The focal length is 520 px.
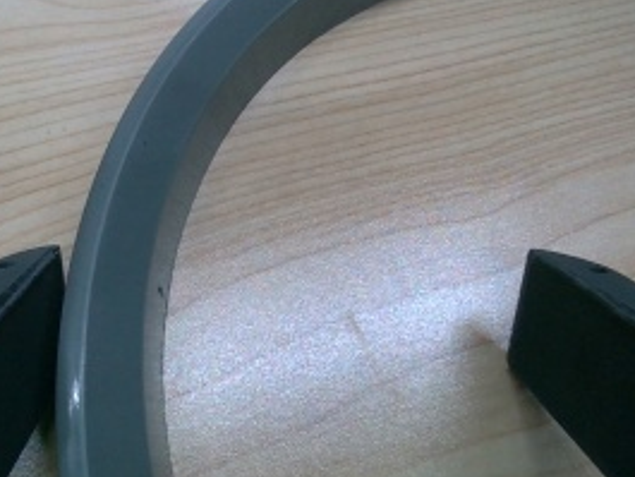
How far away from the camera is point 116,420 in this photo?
0.07 metres

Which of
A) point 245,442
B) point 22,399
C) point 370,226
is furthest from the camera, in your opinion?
point 370,226

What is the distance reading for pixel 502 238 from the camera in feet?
0.39

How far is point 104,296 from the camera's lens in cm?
7.6

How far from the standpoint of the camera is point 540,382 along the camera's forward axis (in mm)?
91

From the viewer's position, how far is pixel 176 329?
0.10 m

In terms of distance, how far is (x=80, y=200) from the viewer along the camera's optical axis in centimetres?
11.0

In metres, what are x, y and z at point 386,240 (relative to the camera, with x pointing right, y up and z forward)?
(0.014, -0.001, 0.115)

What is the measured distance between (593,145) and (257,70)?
3.25 inches

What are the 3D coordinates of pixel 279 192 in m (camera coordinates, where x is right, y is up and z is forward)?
(-0.009, 0.010, 0.118)

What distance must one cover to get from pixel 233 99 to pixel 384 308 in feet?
0.19

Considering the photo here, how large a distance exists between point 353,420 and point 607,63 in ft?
0.39

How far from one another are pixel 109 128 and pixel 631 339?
0.361 ft

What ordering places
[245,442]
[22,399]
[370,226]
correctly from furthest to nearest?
[370,226], [245,442], [22,399]

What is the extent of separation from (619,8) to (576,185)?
67 mm

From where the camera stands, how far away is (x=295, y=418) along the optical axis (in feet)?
0.31

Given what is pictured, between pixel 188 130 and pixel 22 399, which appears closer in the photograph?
pixel 22 399

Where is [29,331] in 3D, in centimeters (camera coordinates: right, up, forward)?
(-4.3, -1.4, 7.2)

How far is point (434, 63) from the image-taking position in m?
0.14

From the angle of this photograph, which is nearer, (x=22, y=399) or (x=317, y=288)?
(x=22, y=399)

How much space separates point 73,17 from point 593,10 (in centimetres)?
14.6

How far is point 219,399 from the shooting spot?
3.71 inches

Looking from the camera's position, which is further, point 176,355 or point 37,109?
point 37,109
